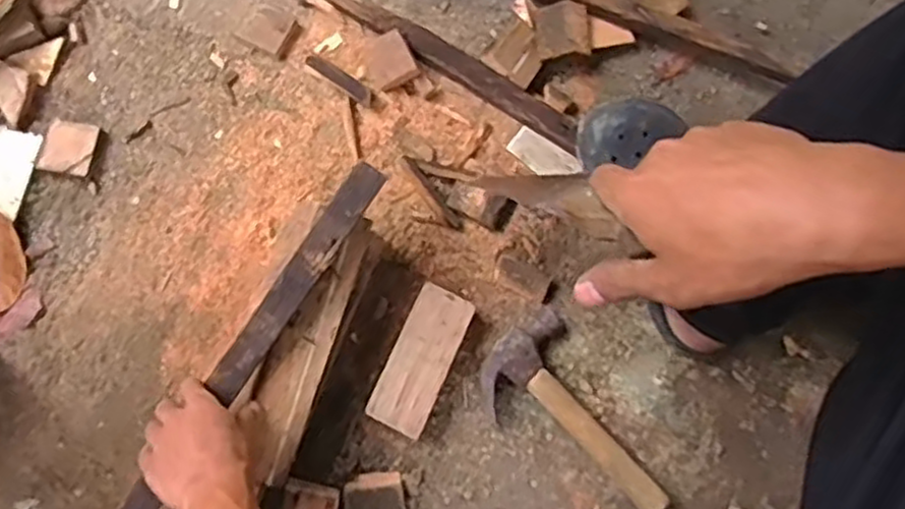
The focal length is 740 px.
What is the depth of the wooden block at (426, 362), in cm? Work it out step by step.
Opposite edges: (453, 294), (389, 429)
Actual size ≈ 15.6 cm
Size in the image = √((453 − 389)² + (429 − 294)²) = 149 px
Distance = focal length × actual size / size in the image = 740 × 15.6 / 149 = 77.5 cm
